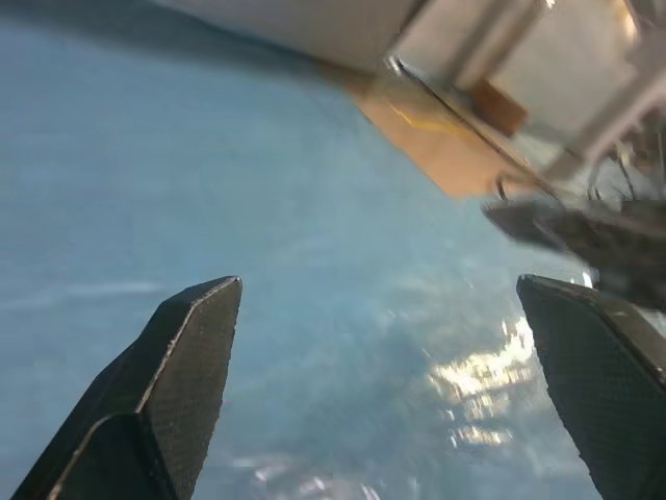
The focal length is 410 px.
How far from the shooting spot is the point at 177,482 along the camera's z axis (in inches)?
2.61

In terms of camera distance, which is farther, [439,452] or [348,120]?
[348,120]

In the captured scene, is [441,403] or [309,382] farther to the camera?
[441,403]

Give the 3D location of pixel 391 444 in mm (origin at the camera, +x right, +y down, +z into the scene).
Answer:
(27, 94, 198)

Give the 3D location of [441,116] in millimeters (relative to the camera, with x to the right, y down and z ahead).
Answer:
(208, -266, 799)

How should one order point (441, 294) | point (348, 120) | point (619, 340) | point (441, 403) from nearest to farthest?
1. point (619, 340)
2. point (441, 403)
3. point (441, 294)
4. point (348, 120)

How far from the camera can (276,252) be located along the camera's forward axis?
0.871 ft

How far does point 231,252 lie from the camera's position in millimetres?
245

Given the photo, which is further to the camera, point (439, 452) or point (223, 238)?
point (223, 238)

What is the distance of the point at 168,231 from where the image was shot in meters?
0.233

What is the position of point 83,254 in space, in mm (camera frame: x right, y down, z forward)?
(-121, 1, 195)

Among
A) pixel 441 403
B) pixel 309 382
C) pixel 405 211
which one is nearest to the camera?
pixel 309 382

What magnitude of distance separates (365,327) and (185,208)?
13.4 centimetres

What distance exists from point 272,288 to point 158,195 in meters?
0.093

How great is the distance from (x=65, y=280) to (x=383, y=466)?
0.549 feet

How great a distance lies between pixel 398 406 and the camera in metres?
0.218

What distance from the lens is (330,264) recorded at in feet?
0.929

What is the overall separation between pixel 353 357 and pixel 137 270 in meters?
0.122

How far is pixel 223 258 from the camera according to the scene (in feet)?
0.782

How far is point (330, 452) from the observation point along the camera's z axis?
0.590 feet

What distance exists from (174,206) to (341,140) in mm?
265

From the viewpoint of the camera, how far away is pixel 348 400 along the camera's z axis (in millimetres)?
205

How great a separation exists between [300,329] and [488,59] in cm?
101.5
